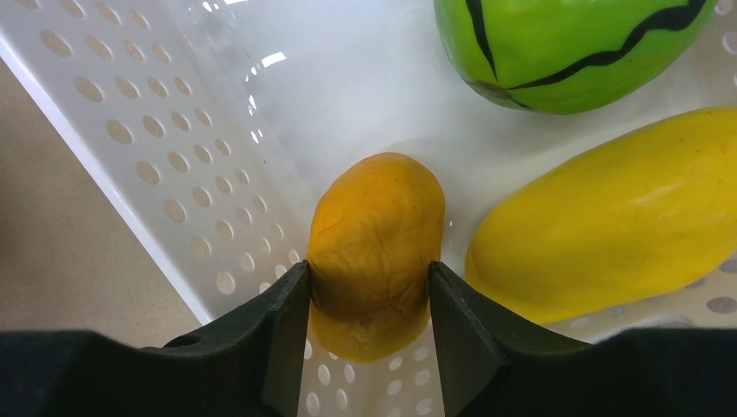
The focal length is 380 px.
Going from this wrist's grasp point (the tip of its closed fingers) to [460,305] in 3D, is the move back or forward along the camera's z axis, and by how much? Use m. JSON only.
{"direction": "back", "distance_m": 0.047}

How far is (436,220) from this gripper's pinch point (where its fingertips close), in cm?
3.5

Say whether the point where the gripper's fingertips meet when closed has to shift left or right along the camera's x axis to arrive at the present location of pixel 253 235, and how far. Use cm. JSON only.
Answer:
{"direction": "left", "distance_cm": 5.0}

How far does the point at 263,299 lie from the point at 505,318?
0.214 ft

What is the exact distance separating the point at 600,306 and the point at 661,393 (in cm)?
12.6

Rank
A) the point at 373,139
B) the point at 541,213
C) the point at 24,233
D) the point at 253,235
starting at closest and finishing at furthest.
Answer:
1. the point at 541,213
2. the point at 253,235
3. the point at 373,139
4. the point at 24,233

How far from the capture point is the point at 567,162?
15.0 centimetres

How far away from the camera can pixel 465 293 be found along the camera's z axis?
0.367 feet

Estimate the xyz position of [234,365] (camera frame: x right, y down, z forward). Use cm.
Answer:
(-2.4, 2.5, 6.3)

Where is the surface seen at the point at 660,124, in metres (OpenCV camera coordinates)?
(0.101, -0.032, 0.132)

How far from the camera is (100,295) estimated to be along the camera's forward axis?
230 mm

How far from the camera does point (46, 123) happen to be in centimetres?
19.9

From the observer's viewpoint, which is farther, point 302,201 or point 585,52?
point 302,201

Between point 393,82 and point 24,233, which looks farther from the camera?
point 24,233

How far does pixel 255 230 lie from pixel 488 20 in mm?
118

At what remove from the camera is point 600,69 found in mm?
99

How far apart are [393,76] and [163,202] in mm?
108

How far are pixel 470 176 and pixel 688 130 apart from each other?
0.08m

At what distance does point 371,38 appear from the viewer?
166 millimetres

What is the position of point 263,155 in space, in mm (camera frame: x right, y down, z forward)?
(-56, -29, 188)

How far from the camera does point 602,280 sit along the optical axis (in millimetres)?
133

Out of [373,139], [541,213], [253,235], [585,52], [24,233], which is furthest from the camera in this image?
[24,233]

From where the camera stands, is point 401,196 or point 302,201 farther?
point 302,201

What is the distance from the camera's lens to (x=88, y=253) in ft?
0.73

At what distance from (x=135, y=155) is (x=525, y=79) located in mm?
124

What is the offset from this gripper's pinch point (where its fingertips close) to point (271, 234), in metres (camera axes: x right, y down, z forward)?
(-0.045, -0.016, 0.023)

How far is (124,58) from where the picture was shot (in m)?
0.14
